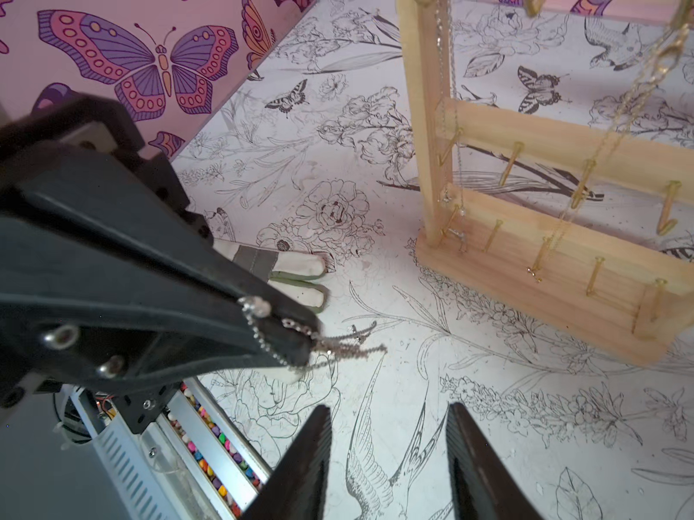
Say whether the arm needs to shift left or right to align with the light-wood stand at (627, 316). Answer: right
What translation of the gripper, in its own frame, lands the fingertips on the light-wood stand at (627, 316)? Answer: right 22.3 cm, down 8.3 cm, forward 16.0 cm
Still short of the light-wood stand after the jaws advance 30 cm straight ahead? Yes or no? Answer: no
